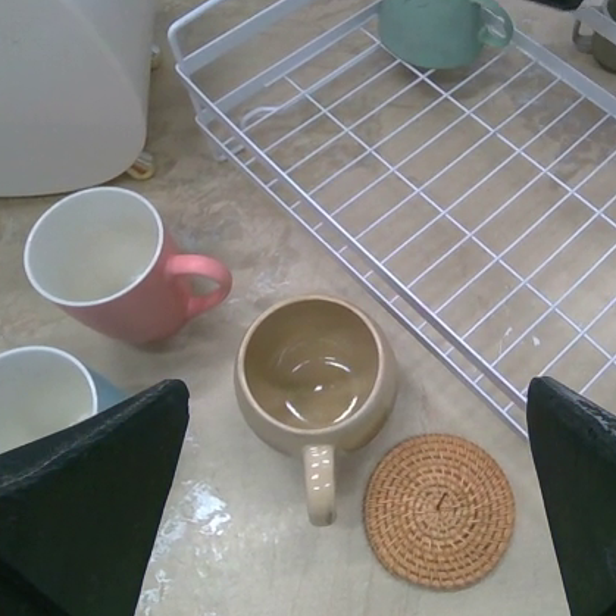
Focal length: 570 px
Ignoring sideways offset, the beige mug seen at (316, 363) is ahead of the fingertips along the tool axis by 14.7 centimeters.
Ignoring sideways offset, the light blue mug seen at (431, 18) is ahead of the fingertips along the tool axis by 38.1 centimeters.
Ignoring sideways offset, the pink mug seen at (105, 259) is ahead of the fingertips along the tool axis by 19.9 centimeters.
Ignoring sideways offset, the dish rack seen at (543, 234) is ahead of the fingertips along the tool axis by 27.0 centimeters.
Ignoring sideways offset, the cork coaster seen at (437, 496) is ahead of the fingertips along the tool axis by 7.6 centimeters.
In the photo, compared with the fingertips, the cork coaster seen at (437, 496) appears lower.
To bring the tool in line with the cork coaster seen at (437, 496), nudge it right.
